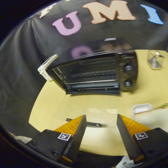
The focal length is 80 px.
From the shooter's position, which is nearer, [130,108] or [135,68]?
[135,68]

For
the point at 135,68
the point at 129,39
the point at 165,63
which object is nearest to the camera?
the point at 135,68

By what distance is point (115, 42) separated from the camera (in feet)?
0.714

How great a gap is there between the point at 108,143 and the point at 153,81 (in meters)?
0.369

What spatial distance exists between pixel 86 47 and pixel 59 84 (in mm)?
220

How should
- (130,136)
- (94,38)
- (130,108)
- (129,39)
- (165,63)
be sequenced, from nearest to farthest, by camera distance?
1. (130,136)
2. (130,108)
3. (165,63)
4. (129,39)
5. (94,38)

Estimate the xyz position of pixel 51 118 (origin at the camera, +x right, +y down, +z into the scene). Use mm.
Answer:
(-188, 203, 345)

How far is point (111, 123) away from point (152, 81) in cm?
28.9

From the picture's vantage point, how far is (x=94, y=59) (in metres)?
0.189

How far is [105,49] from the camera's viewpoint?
190mm

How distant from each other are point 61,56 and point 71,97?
0.229 meters

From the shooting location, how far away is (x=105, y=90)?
301 mm

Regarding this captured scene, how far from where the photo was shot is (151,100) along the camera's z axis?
0.679ft

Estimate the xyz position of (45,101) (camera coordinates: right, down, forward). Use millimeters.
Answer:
(-271, 124, 468)

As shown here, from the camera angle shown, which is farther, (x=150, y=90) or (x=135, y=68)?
(x=150, y=90)

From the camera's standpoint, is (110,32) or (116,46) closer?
(116,46)

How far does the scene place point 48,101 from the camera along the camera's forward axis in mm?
447

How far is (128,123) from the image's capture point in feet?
0.292

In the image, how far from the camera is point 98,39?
1.854 feet

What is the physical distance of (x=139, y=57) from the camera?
0.404 m

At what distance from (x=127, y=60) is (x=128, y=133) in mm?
181

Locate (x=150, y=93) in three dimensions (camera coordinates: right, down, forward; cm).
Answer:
(27.0, 4.6, 22.5)

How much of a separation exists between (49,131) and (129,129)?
108mm
